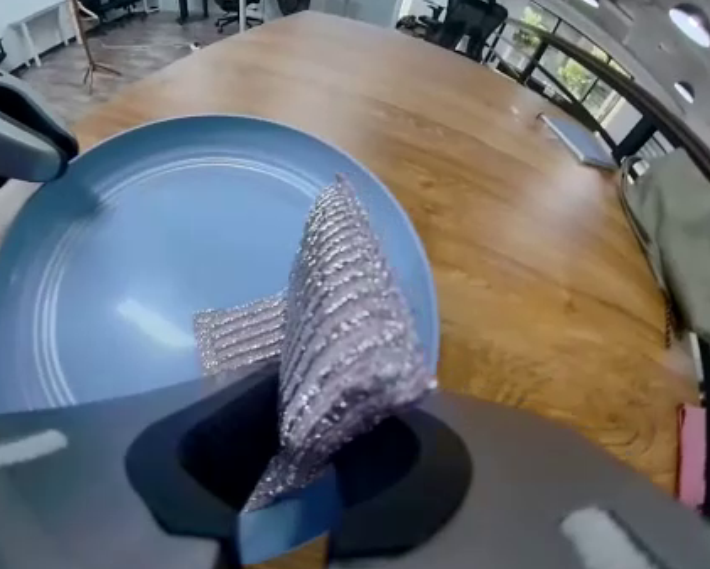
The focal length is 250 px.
> Find the real distance, not the image one, between the plate at pixel (134, 264) and the spot at pixel (483, 303). (in metres) Tell me briefly.
0.235m or so.
> For the log: distance between the spot at pixel (417, 311) and the spot at pixel (135, 130), in metres? Tell me briefly.
Around 0.220m.
> Depth estimate for the plate at pixel (134, 264), please. (in metres) Answer in a sentence.
The plate at pixel (134, 264) sits about 0.117m away.
